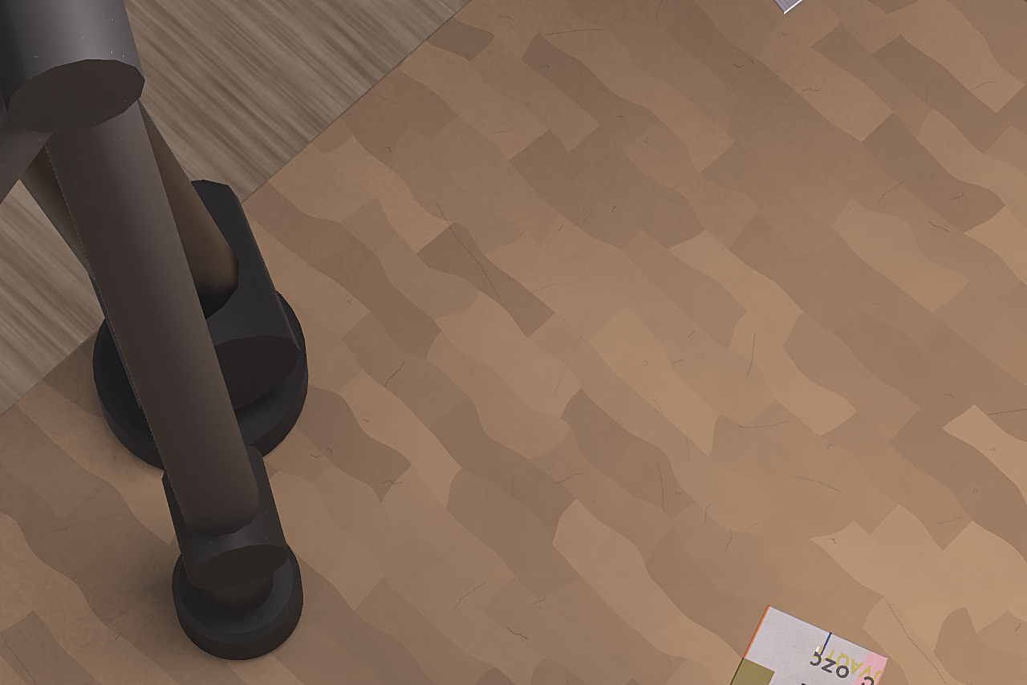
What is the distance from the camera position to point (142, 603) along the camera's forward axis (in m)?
1.927

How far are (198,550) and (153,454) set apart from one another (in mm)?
163

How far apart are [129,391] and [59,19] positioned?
0.643 metres

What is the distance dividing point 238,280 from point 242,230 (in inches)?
1.50

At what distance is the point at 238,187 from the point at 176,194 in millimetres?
1057

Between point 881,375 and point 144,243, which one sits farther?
point 881,375

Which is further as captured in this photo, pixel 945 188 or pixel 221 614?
pixel 945 188

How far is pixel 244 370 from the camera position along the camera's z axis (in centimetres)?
187.0

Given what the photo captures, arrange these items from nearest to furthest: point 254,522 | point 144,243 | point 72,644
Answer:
point 144,243
point 254,522
point 72,644

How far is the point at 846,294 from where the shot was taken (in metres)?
2.007

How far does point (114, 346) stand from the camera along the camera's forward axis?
6.402 feet

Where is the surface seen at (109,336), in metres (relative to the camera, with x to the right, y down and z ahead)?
(-0.220, -0.003, 1.954)

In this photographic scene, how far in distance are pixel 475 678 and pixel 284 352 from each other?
0.672 feet

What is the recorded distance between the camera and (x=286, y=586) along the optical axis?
1895mm

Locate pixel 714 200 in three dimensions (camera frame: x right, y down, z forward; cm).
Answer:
(11.4, -8.1, 203.1)

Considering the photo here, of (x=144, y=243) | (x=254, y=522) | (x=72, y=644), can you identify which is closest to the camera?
(x=144, y=243)

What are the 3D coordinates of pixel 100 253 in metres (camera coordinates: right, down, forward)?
(-0.170, -0.037, 1.479)

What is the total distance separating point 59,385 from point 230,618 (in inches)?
7.24

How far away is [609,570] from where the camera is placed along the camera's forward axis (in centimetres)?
193.8

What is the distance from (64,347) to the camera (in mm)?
2729

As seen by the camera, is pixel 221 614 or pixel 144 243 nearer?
pixel 144 243

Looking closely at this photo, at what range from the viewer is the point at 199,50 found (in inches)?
111.67

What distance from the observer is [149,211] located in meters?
1.457
